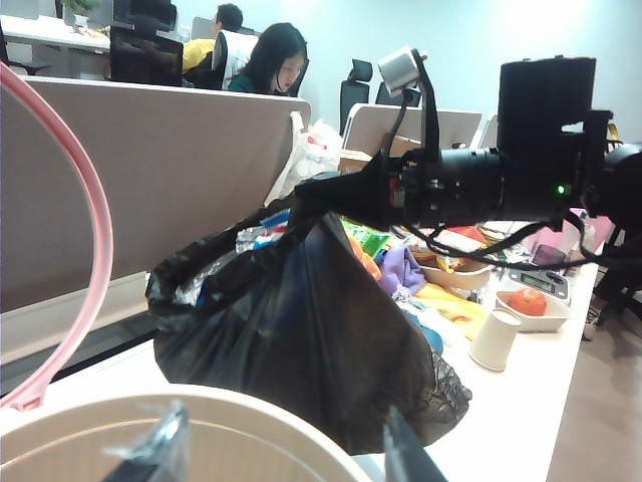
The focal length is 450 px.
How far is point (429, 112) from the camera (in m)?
0.32
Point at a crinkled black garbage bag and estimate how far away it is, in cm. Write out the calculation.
Pixel: (295, 328)
Opposite edges: (206, 237), (369, 452)
Span in pixels = sqrt((369 - 206)^2 + (452 - 237)^2) = 270 px
Actual span: about 24.8 cm
Distance = focal length * actual span / span in pixels = 450 * 24.8 / 270 = 41.3 cm
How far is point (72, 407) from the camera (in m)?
0.25
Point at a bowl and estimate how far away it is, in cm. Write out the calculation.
Pixel: (473, 275)
Opposite edges: (424, 275), (490, 275)
Span in pixels = 490 - 424 = 66 px
Actual span: about 14.1 cm
Distance = focal length * actual span / span in pixels = 450 * 14.1 / 66 = 96.1 cm
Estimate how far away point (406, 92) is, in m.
0.32
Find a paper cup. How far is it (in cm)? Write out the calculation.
Pixel: (492, 345)
Opposite edges: (484, 366), (504, 309)
Span in pixels = sqrt((504 - 484)^2 + (366 - 309)^2) = 60 px
Actual span: about 11.3 cm
Distance = focal length * actual span / span in pixels = 450 * 11.3 / 60 = 84.8 cm
